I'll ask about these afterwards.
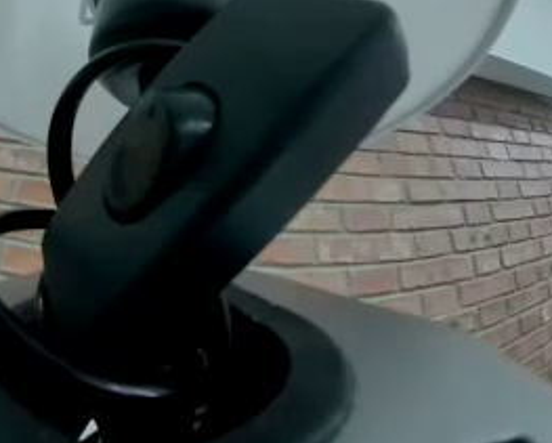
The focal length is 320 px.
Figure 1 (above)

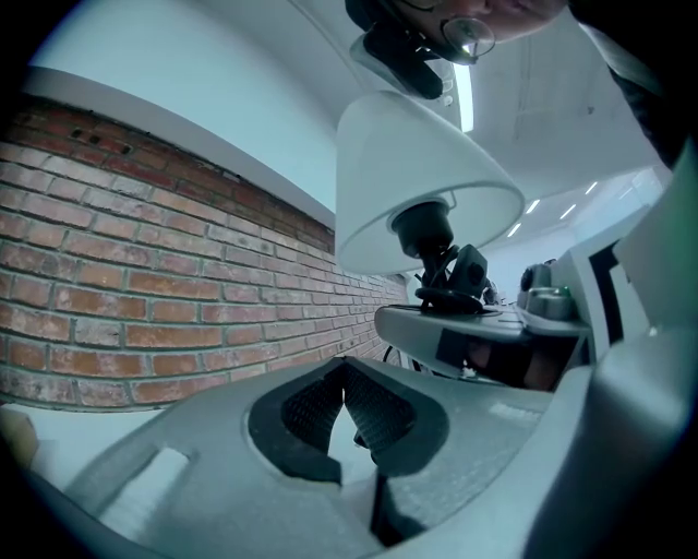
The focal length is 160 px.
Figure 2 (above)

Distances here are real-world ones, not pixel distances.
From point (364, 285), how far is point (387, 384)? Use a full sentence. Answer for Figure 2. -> Taking depth into account, point (364, 285) and point (387, 384) are 115.4 cm apart.
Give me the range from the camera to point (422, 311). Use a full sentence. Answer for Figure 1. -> The distance from the camera to point (422, 311) is 70.8 cm.
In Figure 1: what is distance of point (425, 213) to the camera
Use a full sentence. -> Point (425, 213) lies at roughly 75.7 cm from the camera.
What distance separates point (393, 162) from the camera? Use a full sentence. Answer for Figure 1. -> From the lens, point (393, 162) is about 74.8 cm away.
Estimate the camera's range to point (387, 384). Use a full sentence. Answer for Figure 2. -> The distance between the lens and point (387, 384) is 7.0 cm.
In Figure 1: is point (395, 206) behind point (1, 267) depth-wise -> Yes.
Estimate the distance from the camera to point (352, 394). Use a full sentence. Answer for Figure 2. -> The camera depth at point (352, 394) is 8.9 cm.
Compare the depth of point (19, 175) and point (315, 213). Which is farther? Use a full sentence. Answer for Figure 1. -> Measured from the camera, the farther of point (19, 175) and point (315, 213) is point (315, 213).
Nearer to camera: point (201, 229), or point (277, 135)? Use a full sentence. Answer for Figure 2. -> Between point (201, 229) and point (277, 135), the lens is nearest to point (201, 229).
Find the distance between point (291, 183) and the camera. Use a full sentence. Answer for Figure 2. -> Looking through the camera, point (291, 183) is about 56.2 cm away.
